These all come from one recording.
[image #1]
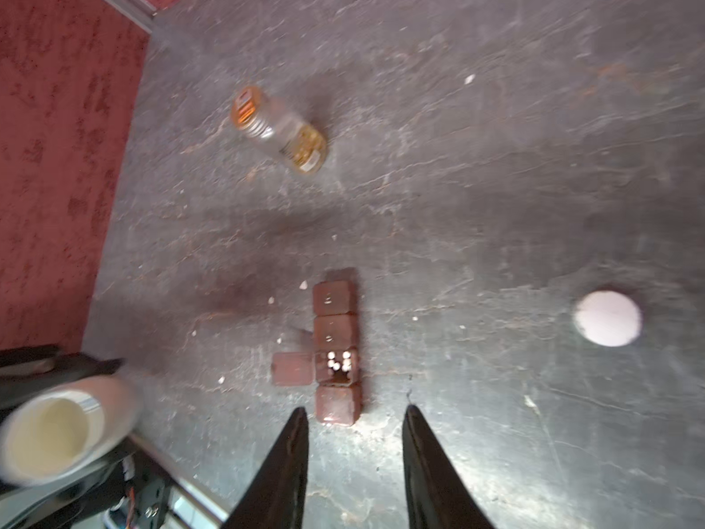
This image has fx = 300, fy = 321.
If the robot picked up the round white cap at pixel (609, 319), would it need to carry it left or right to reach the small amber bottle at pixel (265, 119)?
left
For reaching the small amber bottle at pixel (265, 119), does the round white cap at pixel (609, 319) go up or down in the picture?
up
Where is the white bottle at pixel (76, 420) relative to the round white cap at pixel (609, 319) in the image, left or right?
left
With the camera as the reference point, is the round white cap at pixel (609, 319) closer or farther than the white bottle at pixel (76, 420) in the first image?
farther
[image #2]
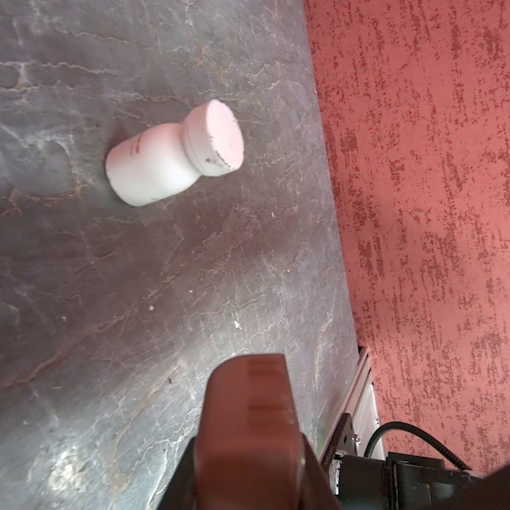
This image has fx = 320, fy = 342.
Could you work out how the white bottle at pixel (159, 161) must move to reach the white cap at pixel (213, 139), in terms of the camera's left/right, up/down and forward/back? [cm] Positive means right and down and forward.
[+2.9, -0.5, -1.4]
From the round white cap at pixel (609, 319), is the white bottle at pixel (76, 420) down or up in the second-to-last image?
down
